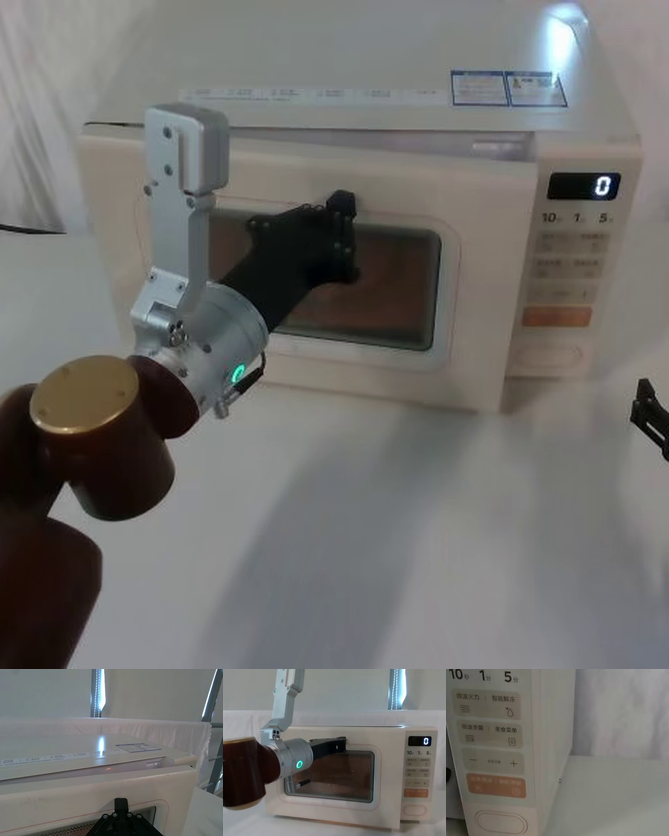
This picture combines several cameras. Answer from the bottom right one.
Tell me if pixel x=591, y=791 is beyond 700 millimetres from the camera. True or false?
Answer: False.
Determine whether pixel x=488, y=674 or the wide cream button @ x=500, y=825 is closer to the camera.
Answer: The closer one is pixel x=488, y=674.
For this image, determine the depth of the orange rectangular key @ x=497, y=785.
Answer: 247 millimetres or so.
Give the range difference of pixel x=584, y=819 relative to pixel x=494, y=670.
Answer: Close to 135 millimetres.
Tell me the distance from the viewpoint to pixel x=487, y=725.
Answer: 223 millimetres, roughly.
